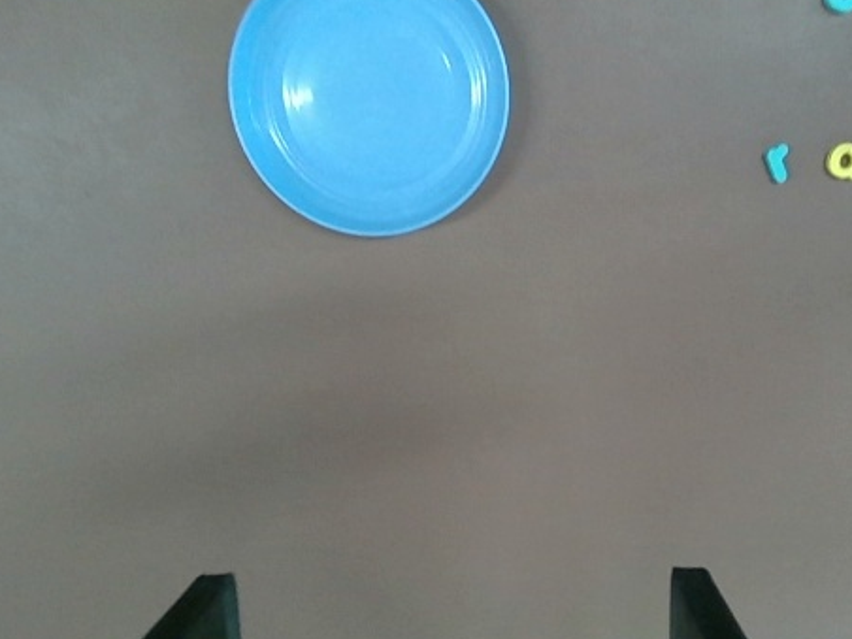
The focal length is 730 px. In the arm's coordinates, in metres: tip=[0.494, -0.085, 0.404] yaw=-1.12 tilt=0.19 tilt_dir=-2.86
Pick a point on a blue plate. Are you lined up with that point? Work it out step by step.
Blue plate: at (368, 85)
Going straight down, the gripper lands at: (508, 247)
Error right in the picture ≈ -0.099 m
Error up in the picture ≈ 0.120 m
Picture right, in the arm's axes = (cos(yaw), sin(yaw)) = (cos(-1.12), sin(-1.12)) = (0.436, -0.900)
Picture up, in the arm's axes = (-sin(yaw), cos(yaw)) = (0.900, 0.436)
Move = error right * picture right + error up * picture up = -0.099 * (0.436, -0.900) + 0.120 * (0.900, 0.436) = (0.065, 0.141) m
Target = tip + move = (0.494, -0.085) + (0.065, 0.141) = (0.559, 0.056) m
Length of the move = sqrt(0.065^2 + 0.141^2) = 0.155 m
Lined up (within 0.02 m)? 0.155 >= 0.02, so no
